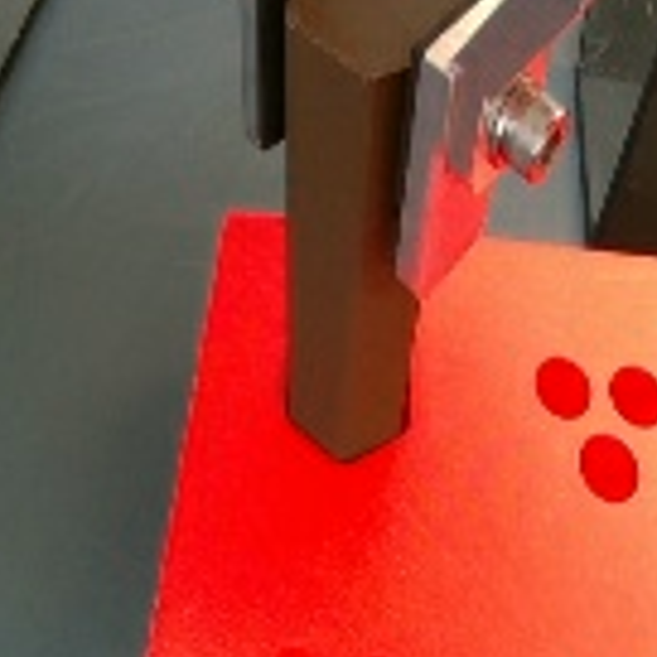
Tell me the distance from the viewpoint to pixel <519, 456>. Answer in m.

0.194 m

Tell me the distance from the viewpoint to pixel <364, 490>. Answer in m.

0.191 m

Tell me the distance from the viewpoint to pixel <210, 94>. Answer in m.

0.333 m

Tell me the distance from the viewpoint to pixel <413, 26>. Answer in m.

0.127 m

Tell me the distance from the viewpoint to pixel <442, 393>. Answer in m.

0.203 m

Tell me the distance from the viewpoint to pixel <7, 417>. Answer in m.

0.256 m

